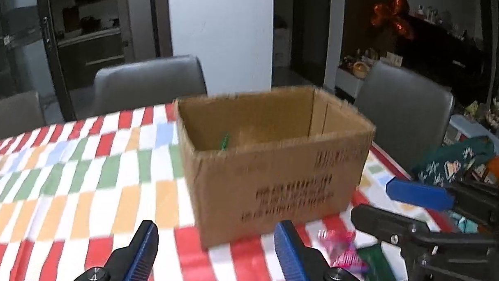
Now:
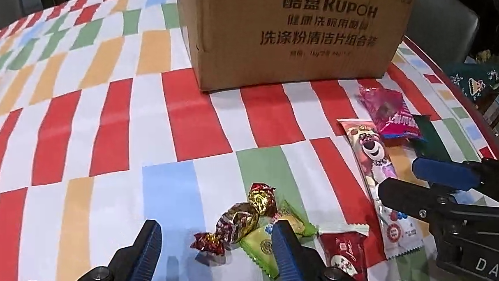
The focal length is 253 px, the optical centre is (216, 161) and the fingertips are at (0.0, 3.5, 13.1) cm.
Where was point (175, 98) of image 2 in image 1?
[184, 252]
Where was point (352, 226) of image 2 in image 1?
out of view
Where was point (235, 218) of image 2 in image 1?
out of view
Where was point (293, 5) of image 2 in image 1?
[263, 194]
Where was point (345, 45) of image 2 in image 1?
[307, 205]
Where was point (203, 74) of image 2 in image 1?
[203, 240]
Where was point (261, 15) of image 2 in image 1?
[240, 204]
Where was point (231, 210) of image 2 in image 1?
out of view
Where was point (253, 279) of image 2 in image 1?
out of view
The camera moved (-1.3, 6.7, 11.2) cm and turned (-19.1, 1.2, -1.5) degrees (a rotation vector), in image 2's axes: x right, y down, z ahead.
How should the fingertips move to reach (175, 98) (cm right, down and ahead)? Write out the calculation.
In image 1: (184, 252)
Lens distortion: too large to triangulate
Depth by eye ≈ 22.7 cm
Right of the camera ≈ -3.8 cm
Down from the camera ≈ -5.8 cm
From the fingertips = (right, down, depth) - fingertips = (-3.8, -5.8, 22.7) - (0.0, 3.5, 13.1) = (-3.8, -9.3, 9.6) cm
Between the fingers? no
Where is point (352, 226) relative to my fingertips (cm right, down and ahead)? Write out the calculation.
In image 1: out of view, so can't triangulate
Depth by eye ≈ 14.1 cm
Right of the camera ≈ 8.7 cm
Down from the camera ≈ 4.2 cm
From the fingertips = (right, down, depth) - fingertips = (8.7, 4.2, 14.1) - (0.0, 3.5, 13.1) = (8.7, 0.7, 1.0) cm
Between the fingers? no
